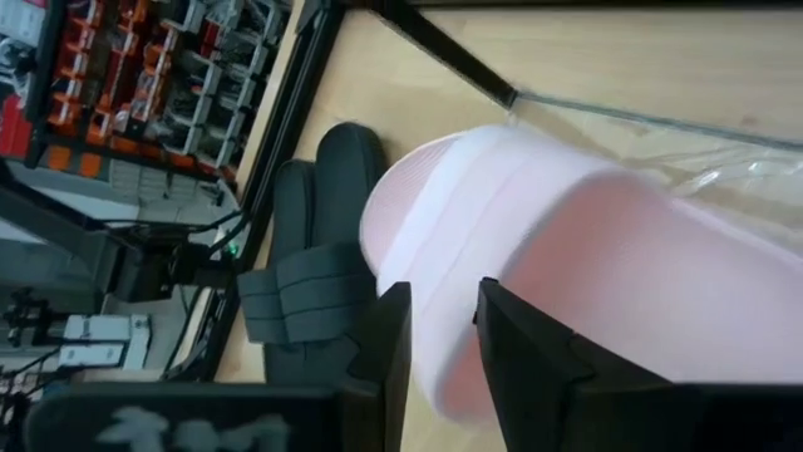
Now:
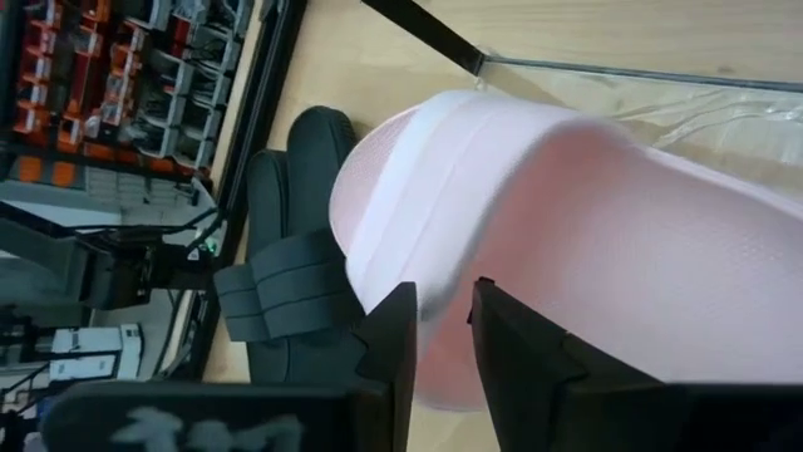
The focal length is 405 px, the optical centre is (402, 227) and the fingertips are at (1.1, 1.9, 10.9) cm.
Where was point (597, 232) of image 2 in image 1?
[620, 270]
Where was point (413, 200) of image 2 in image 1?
[448, 228]
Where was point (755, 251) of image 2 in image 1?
[761, 292]
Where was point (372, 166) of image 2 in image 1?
[407, 190]
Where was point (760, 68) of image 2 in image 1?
[783, 120]
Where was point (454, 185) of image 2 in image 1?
[489, 218]
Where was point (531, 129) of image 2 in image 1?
[566, 175]
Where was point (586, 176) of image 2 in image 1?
[613, 217]
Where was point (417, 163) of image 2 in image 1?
[453, 193]
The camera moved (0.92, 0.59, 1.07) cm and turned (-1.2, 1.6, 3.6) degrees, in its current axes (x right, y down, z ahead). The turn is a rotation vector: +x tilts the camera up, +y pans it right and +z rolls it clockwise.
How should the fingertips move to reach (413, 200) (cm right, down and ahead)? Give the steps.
Match in image 1: (448, 228)
Lens distortion: small
Without the rotation = (448, 228) rotated by (1.2, -1.6, -3.6) degrees = (436, 217)
Parallax in x = 436 − 413 = 23 px
Pixels from centre = 436 − 402 = 34 px
Depth = (focal length × move right − pixels from centre × move ahead) ÷ parallax = (405 × 0.92 − 34 × 1.07) ÷ 23 = (372.6 − 36.38) ÷ 23 = 336.22 ÷ 23 = 14.6 cm
Right of the camera = (x − centre x) × depth ÷ focal length = (413 − 402) × 14.6 ÷ 405 = 0.4 cm
Down from the camera = (y − centre y) × depth ÷ focal length = (200 − 227) × 14.6 ÷ 405 = -1.0 cm
Offset = (right, down, depth) − fingertips = (0.4, -1.0, 14.6) − (1.1, 1.9, 10.9) = (-0.7, -2.9, 3.7) cm
Between the fingers? no
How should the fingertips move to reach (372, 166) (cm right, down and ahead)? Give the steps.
Match in image 1: (407, 190)
Lens distortion: small
Without the rotation = (407, 190) rotated by (1.2, -1.6, -3.6) degrees = (393, 182)
Parallax in x = 393 − 372 = 21 px
Pixels from centre = 393 − 402 = -9 px
Depth = (focal length × move right − pixels from centre × move ahead) ÷ parallax = (405 × 0.92 − (-9) × 1.07) ÷ 21 = (372.6 − (-9.63)) ÷ 21 = 382.23 ÷ 21 = 18.2 cm
Right of the camera = (x − centre x) × depth ÷ focal length = (372 − 402) × 18.2 ÷ 405 = -1.3 cm
Down from the camera = (y − centre y) × depth ÷ focal length = (166 − 227) × 18.2 ÷ 405 = -2.7 cm
Offset = (right, down, depth) − fingertips = (-1.3, -2.7, 18.2) − (1.1, 1.9, 10.9) = (-2.4, -4.6, 7.3) cm
Between the fingers? no
